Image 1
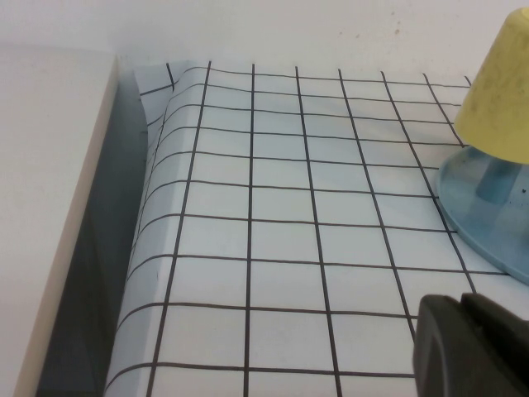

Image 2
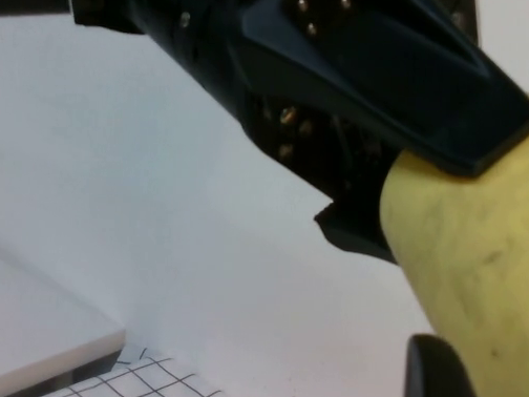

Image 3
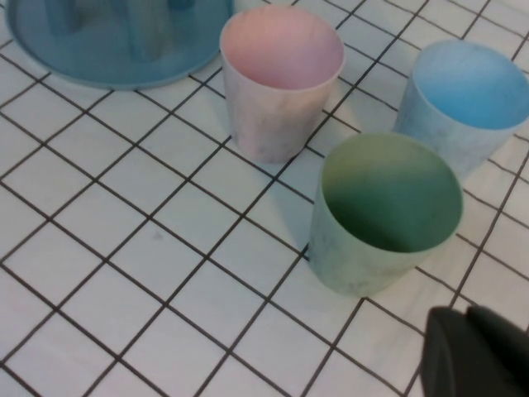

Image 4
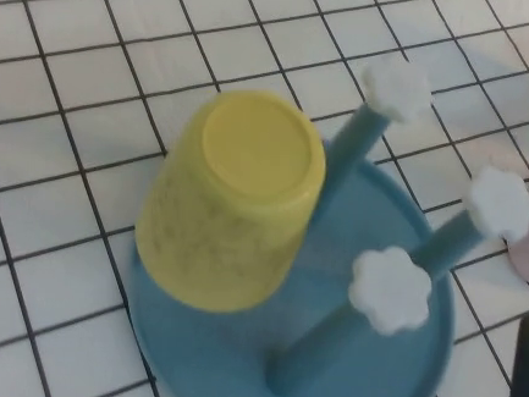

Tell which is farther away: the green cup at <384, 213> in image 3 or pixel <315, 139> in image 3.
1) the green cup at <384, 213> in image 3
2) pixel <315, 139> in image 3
2) pixel <315, 139> in image 3
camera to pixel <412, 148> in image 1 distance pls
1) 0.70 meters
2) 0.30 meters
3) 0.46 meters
3) 0.46 meters
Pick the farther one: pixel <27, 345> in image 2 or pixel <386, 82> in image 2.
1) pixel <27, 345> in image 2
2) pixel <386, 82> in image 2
1) pixel <27, 345> in image 2
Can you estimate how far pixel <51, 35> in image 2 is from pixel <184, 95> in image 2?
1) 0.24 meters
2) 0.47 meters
1) 0.24 meters
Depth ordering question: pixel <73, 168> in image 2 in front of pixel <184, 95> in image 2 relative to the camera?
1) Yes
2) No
2) No
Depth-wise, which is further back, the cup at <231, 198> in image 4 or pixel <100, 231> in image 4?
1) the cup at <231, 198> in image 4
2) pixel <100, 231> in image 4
2) pixel <100, 231> in image 4
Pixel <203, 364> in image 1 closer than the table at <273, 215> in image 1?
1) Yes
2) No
1) Yes
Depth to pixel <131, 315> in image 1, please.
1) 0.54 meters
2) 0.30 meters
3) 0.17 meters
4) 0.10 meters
2) 0.30 meters
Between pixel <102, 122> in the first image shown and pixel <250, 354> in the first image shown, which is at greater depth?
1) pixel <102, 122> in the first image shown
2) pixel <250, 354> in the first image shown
1) pixel <102, 122> in the first image shown
